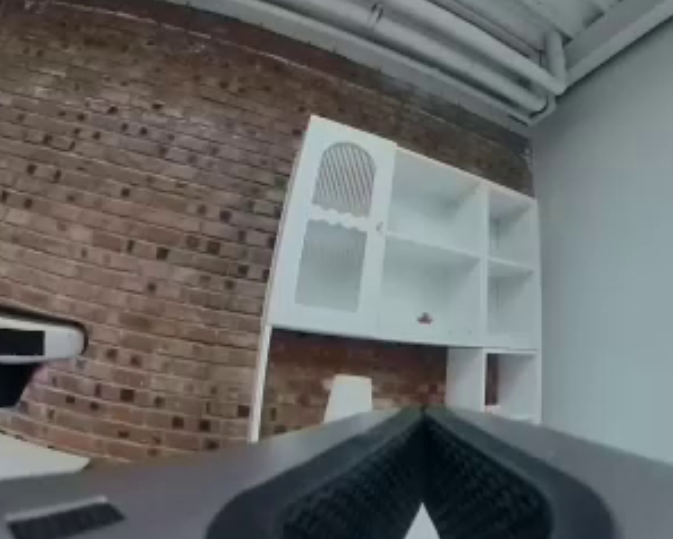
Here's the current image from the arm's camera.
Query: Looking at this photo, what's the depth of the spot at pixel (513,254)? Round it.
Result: 137 cm.
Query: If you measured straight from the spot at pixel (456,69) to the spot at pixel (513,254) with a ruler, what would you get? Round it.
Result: 93 cm.
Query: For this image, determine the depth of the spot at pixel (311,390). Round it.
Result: 124 cm.
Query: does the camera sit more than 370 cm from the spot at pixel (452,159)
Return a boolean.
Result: False
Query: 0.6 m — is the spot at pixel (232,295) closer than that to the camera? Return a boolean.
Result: False
